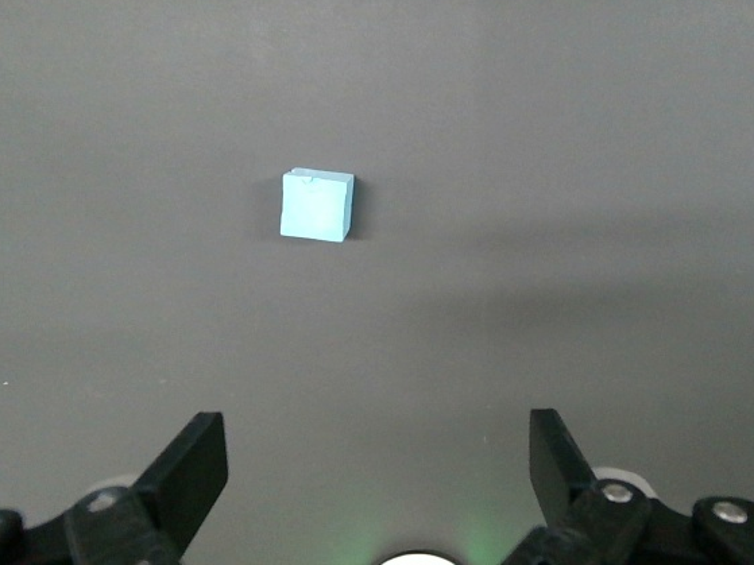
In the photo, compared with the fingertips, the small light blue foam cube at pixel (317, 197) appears higher.
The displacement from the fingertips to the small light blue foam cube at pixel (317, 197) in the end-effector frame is 8 centimeters to the left, 8 centimeters up and 34 centimeters forward.
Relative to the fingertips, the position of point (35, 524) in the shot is lower.
